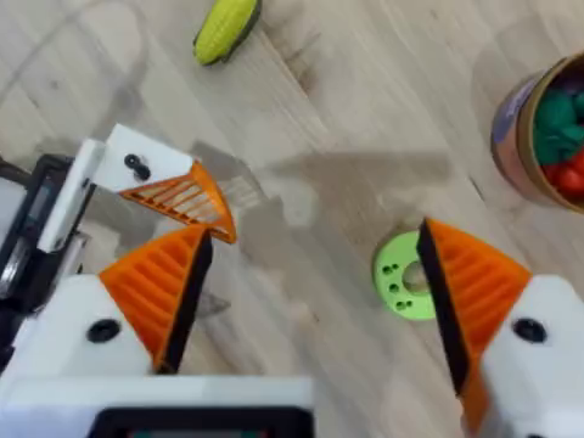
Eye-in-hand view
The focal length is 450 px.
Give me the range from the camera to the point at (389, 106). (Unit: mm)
438 millimeters or so.
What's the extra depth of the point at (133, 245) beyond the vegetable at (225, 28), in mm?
About 62 millimeters further away.
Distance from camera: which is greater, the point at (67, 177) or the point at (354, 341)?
Looks like the point at (354, 341).
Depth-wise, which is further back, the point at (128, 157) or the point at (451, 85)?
The point at (451, 85), I'd say.
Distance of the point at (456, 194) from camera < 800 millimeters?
Yes.
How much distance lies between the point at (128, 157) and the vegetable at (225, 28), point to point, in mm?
About 196 millimeters, straight-line.
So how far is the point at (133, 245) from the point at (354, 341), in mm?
I'd say 252 millimeters.
